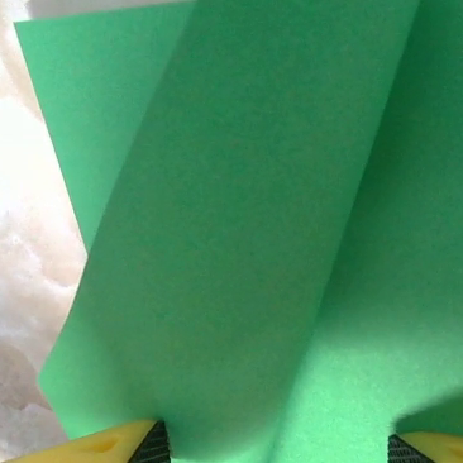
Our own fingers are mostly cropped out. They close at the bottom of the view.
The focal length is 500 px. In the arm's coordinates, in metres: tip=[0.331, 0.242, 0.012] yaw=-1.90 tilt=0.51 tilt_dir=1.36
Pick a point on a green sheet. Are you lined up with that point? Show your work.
Green sheet: at (283, 344)
Where the gripper would land: (301, 425)
Error right in the picture ≈ -0.002 m
Error up in the picture ≈ 0.021 m
Picture right, in the arm's axes = (cos(yaw), sin(yaw)) = (cos(-1.90), sin(-1.90)) = (-0.323, -0.946)
Picture up, in the arm's axes = (-sin(yaw), cos(yaw)) = (0.946, -0.323)
Move = error right * picture right + error up * picture up = -0.002 * (-0.323, -0.946) + 0.021 * (0.946, -0.323) = (0.021, -0.005) m
Goal = tip + move = (0.331, 0.242) + (0.021, -0.005) = (0.352, 0.237) m
Distance to move = sqrt(0.021^2 + (-0.005)^2) = 0.022 m
Lined up (within 0.02 m)? 0.022 >= 0.02, so no
